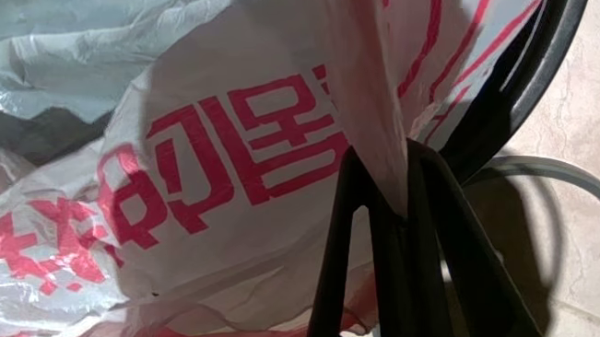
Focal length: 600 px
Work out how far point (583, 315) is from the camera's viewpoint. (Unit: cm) 51.9 centimeters from the camera.
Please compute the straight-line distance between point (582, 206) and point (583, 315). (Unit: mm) I get 105 millimeters.
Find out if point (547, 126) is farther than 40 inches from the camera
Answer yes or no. No
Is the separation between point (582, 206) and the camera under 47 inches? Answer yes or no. Yes
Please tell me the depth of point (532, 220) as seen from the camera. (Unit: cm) 50.1 centimeters, roughly.
